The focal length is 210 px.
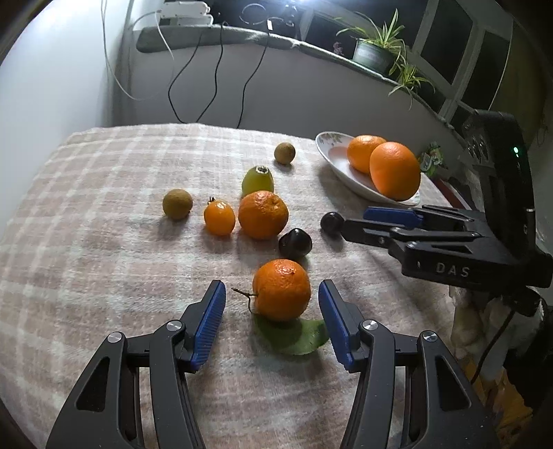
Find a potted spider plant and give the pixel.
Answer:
(377, 48)

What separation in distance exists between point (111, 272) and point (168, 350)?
0.317ft

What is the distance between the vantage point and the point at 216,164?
0.233m

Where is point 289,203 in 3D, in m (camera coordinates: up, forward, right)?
(0.027, 0.218, 0.018)

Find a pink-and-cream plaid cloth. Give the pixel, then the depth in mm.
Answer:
(104,214), 145 mm

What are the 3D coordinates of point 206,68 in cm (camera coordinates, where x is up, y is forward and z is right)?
(40.8, 40.5, -16.8)

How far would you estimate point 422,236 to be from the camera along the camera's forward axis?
107 mm

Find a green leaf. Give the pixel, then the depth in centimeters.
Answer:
(294,337), 11.6 centimeters

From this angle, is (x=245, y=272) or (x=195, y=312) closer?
(x=195, y=312)

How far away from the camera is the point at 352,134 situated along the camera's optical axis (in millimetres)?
665

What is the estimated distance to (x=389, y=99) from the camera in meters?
0.564

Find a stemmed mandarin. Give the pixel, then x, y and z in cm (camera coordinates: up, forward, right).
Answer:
(282, 289), at (-3.3, 11.1, 0.5)

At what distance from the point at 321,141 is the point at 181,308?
0.898ft

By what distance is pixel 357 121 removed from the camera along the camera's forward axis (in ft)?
2.049

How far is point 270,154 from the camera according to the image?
27.9cm

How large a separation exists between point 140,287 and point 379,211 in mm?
211

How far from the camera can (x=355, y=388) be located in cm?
10.4

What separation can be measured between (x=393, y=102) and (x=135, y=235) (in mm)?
833

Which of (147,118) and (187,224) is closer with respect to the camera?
(187,224)

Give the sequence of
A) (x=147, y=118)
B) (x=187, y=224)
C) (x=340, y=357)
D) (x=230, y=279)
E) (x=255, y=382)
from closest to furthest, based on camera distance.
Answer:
(x=340, y=357)
(x=255, y=382)
(x=230, y=279)
(x=187, y=224)
(x=147, y=118)

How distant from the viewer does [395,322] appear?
0.145 m
